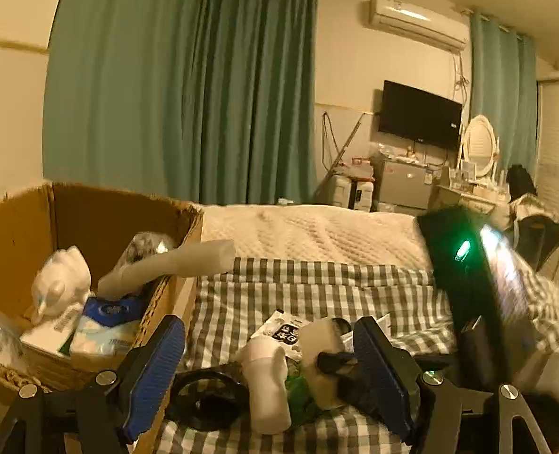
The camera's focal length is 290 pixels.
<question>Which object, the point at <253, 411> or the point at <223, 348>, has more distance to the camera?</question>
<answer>the point at <223, 348></answer>
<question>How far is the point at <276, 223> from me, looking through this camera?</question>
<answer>around 51.0 cm</answer>
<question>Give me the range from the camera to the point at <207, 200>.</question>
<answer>around 234.7 cm</answer>
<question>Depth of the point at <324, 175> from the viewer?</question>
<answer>around 222.6 cm</answer>
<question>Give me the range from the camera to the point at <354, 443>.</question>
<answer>around 18.4 cm</answer>
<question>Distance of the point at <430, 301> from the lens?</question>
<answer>around 35.9 cm</answer>
